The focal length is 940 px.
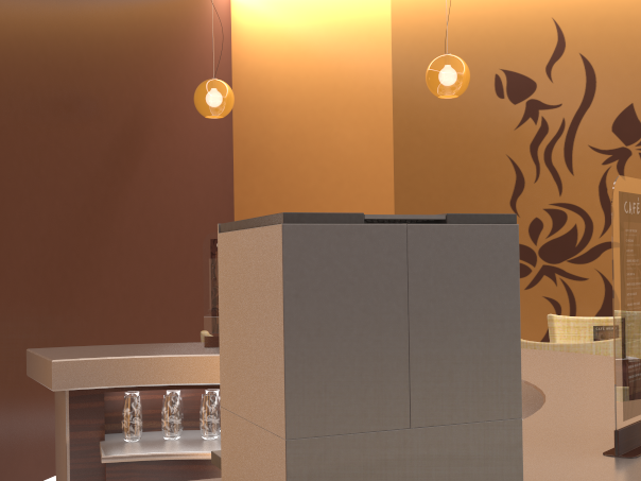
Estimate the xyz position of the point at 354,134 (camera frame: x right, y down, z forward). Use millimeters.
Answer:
(293, -896, 7967)

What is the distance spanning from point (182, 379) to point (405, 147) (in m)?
4.96

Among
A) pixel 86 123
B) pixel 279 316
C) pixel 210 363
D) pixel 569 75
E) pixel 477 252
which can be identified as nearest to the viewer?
pixel 279 316

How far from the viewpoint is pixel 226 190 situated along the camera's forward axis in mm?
8315

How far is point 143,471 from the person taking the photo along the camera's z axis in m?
2.90

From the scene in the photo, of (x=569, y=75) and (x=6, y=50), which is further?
(x=569, y=75)

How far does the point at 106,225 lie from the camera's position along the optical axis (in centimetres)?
663

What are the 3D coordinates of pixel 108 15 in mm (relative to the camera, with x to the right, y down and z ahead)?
(-1493, -1588, 6734)

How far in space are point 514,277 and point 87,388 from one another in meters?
2.31

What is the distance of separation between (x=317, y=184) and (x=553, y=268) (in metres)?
2.14

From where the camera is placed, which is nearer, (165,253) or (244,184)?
(165,253)

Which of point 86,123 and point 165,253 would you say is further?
point 165,253

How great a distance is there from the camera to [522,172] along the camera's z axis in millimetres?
7373

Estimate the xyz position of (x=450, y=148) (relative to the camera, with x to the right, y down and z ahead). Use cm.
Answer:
(106, -75, 762)

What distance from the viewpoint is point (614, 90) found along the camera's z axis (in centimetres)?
709

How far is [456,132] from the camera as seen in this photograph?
7600 mm

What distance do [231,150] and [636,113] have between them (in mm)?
3463

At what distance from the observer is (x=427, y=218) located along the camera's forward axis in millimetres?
976

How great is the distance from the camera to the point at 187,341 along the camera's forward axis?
7.65 meters

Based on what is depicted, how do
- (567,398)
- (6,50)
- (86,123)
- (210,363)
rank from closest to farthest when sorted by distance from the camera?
(567,398)
(210,363)
(6,50)
(86,123)

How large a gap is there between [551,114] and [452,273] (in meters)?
6.60

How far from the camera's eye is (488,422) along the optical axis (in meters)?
0.99

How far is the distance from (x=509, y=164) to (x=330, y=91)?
1.69 meters
